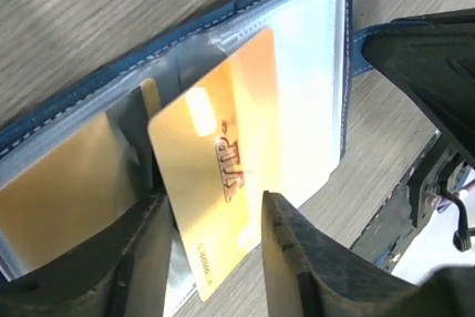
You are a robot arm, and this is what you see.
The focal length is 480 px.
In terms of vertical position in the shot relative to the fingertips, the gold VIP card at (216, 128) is further up.
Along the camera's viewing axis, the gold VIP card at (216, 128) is 15 centimetres out.
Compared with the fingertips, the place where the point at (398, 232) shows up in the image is lower.
